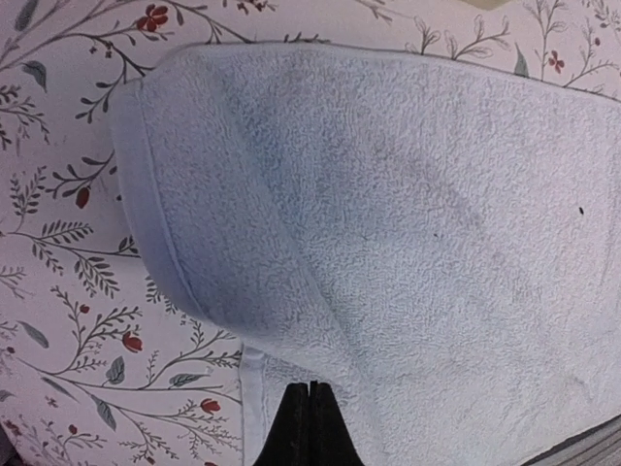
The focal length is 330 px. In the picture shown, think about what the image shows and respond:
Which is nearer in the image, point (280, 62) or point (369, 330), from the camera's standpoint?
point (280, 62)

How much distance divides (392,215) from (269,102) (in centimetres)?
7.5

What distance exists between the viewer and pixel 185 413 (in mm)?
164

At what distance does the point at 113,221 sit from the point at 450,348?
0.19 m

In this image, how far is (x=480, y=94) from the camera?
0.469ft

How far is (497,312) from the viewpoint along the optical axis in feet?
0.54

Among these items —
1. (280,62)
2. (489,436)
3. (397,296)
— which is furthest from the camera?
(489,436)

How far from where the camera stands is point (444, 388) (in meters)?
0.17

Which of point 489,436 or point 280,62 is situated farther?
point 489,436

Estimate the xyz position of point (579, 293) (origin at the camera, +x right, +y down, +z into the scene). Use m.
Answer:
(0.186, 0.044, 0.170)

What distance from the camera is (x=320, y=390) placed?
84 mm

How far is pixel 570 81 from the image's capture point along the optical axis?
145 millimetres

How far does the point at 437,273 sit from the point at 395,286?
2.3 centimetres

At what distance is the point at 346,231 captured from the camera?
0.15 meters

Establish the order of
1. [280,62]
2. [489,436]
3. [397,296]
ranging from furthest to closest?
[489,436]
[397,296]
[280,62]

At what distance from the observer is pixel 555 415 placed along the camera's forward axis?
19.2cm

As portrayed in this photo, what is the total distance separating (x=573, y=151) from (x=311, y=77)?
16.3cm

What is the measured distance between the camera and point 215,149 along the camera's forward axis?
0.13 meters

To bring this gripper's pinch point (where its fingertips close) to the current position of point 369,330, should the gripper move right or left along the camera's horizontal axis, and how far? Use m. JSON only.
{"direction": "right", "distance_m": 0.031}

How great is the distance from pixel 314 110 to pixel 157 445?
8.62 inches

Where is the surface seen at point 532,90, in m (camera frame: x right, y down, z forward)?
(0.125, -0.077, 0.144)

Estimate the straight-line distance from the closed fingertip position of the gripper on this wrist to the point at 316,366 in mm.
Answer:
64

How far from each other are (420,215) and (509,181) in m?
0.06

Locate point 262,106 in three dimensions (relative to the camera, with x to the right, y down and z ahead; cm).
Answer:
(-1.9, -5.3, 13.6)

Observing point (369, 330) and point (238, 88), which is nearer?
point (238, 88)

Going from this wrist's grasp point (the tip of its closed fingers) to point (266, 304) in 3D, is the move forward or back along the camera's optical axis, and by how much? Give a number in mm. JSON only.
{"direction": "forward", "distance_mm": 52}

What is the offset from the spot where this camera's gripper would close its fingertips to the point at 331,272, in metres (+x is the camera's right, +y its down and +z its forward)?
(0.011, -0.032, 0.058)
